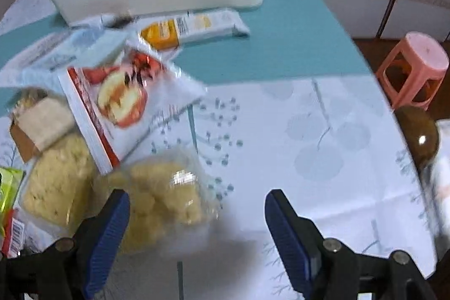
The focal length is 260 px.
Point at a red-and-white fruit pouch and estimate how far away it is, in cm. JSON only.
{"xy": [118, 101], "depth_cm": 17.8}
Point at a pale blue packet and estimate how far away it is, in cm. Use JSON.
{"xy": [83, 48], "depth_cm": 25.7}
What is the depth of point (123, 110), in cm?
17.9
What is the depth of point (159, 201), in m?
0.164
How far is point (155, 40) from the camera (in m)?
0.267
